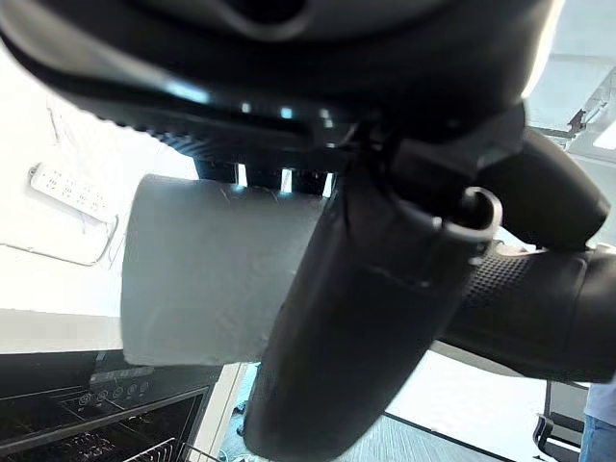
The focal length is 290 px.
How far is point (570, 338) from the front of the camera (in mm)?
106

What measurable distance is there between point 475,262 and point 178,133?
64 mm

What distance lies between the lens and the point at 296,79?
47 millimetres

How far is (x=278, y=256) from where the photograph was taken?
0.305ft

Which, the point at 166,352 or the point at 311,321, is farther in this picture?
the point at 166,352

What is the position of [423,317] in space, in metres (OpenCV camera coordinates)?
(0.021, 0.016, 0.060)

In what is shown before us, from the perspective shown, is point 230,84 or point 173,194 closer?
point 230,84

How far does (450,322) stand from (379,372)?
0.221ft

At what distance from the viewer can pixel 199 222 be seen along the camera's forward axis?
0.094 metres

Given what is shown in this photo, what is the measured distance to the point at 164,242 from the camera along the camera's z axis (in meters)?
0.091

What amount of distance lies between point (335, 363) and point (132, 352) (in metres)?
0.067

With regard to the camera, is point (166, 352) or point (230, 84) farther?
point (166, 352)

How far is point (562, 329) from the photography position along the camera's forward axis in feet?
0.353

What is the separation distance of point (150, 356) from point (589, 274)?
0.529 ft

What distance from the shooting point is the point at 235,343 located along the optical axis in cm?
9.2

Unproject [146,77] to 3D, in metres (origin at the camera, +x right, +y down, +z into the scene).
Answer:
(-0.028, -0.026, 0.047)

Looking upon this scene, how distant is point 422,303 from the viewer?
0.059 metres
